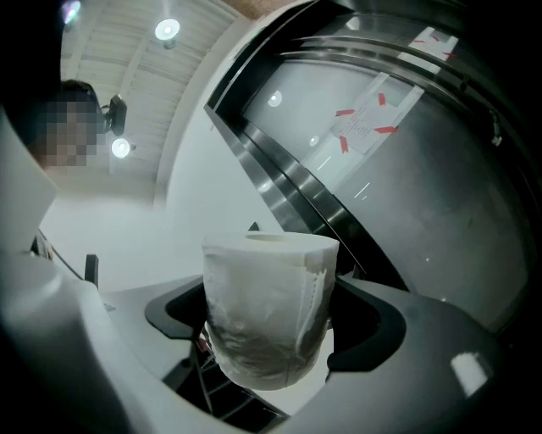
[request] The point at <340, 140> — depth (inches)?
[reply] 19.9 in
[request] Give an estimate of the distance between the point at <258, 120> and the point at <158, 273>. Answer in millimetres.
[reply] 3649 mm
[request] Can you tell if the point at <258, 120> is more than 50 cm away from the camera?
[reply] yep
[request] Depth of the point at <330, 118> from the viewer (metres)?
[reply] 0.530 m
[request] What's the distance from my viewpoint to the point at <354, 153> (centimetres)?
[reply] 46.6 cm
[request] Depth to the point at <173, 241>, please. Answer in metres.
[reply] 2.007 m
